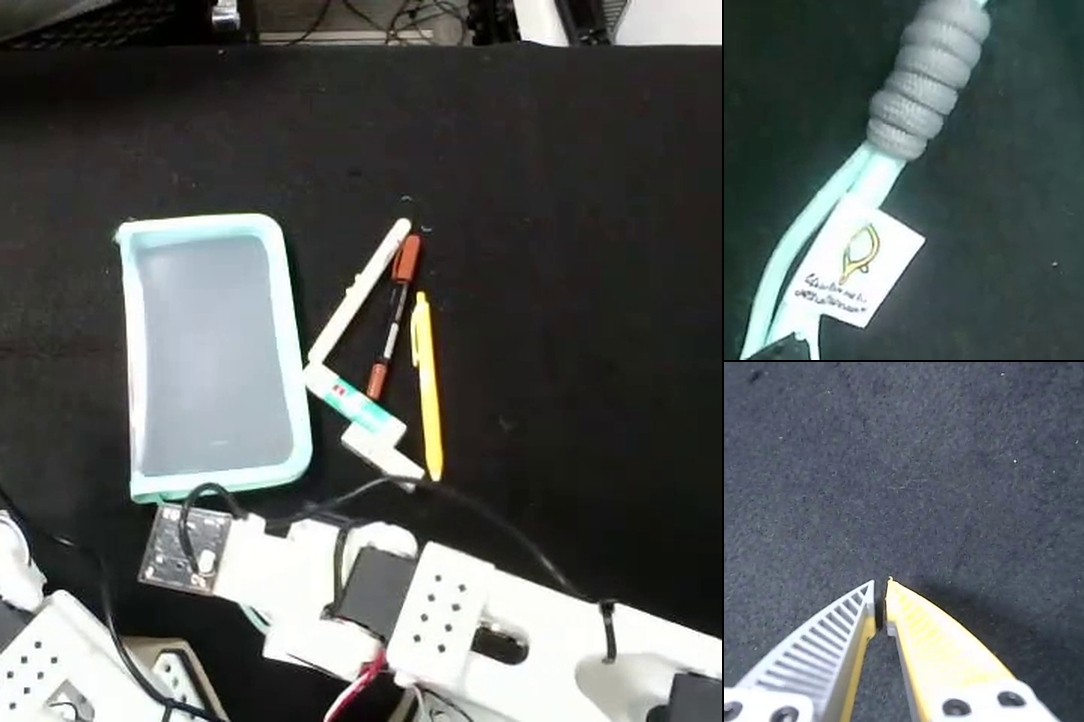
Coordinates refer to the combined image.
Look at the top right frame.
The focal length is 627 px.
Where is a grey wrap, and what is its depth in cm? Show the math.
Location: (932, 52)
Opposite edges: (897, 56), (963, 89)
Span in the image = sqrt((963 - 897)**2 + (89 - 56)**2) = 74 px
Real span ~ 1.7 cm
Depth = focal length * real span / span in the image = 627 * 1.7 / 74 = 14.4 cm
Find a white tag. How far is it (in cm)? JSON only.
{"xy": [854, 273], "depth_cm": 15.9}
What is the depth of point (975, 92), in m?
0.152
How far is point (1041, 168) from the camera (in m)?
0.157
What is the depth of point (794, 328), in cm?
16.1
